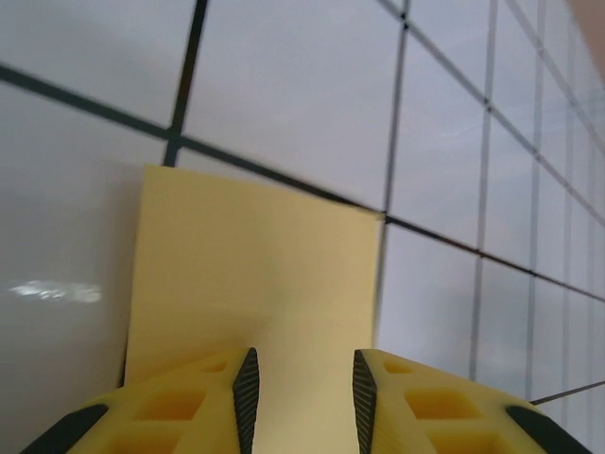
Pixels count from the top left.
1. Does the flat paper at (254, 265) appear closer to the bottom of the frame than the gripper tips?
No.
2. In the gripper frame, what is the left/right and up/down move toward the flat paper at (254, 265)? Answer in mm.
That's 16 millimeters left and 8 millimeters up.
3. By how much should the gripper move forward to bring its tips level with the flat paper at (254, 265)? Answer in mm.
34 millimeters along the approach axis.
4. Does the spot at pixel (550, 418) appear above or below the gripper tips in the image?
In the image, the spot at pixel (550, 418) is below the gripper tips.
